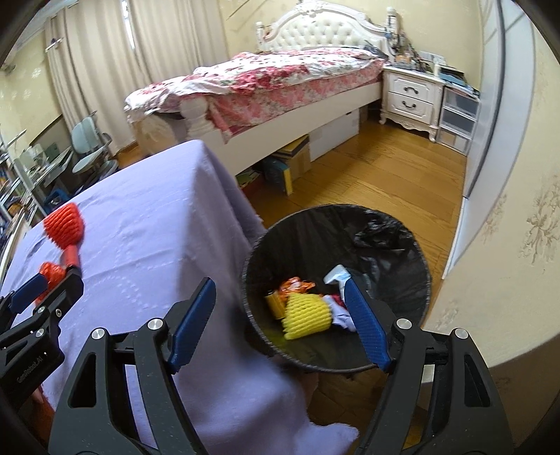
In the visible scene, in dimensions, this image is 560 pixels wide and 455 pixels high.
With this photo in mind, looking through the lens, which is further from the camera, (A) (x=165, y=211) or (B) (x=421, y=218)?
(B) (x=421, y=218)

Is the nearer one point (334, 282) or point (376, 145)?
point (334, 282)

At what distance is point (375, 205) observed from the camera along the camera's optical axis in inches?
38.63

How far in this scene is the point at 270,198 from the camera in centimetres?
109.6

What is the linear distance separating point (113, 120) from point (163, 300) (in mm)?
2962

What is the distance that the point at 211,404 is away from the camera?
115 mm

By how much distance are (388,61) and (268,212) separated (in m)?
1.714

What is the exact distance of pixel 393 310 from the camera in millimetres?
262

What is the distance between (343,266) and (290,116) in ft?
2.641

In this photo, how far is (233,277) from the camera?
32.0 cm

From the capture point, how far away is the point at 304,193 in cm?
109.5

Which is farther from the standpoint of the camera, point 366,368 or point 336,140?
point 336,140

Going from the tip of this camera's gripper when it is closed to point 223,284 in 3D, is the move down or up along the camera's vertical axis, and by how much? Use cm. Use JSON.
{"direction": "down", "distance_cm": 3.5}

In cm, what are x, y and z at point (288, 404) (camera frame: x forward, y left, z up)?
(20.9, -1.0, -22.9)

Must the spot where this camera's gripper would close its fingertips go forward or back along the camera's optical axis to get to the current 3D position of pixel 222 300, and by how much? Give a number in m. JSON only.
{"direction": "forward", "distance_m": 0.108}

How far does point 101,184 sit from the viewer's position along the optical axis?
32.2 cm

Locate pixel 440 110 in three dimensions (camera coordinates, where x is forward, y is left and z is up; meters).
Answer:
(1.171, -1.256, 0.917)

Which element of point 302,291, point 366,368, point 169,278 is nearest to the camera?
point 169,278

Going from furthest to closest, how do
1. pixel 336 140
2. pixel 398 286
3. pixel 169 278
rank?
pixel 336 140 > pixel 398 286 > pixel 169 278

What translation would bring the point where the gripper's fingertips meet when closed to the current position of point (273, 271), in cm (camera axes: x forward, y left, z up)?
(22.8, 1.4, -3.8)

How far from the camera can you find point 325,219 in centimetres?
36.7

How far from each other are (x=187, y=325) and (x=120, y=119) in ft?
9.940

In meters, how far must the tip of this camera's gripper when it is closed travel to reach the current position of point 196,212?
0.140

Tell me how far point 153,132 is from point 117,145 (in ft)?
5.256

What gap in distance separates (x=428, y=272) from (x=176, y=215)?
324 mm

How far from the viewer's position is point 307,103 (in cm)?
94.4

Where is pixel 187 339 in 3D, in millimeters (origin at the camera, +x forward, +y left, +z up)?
(74, 38, -46)
